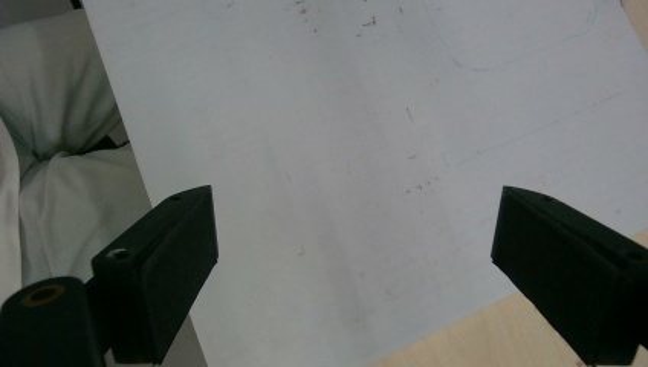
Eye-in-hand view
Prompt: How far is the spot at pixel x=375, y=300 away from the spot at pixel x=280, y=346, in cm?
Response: About 8.4 centimeters

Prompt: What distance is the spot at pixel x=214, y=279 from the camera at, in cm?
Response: About 26.7 centimeters

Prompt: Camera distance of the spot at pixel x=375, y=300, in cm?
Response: About 27.5 centimeters

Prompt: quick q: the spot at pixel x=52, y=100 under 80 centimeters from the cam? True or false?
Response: True

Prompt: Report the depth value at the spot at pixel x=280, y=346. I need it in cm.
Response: About 26.3 centimeters

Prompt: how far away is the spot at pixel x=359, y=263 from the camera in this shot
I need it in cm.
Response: About 27.9 centimeters

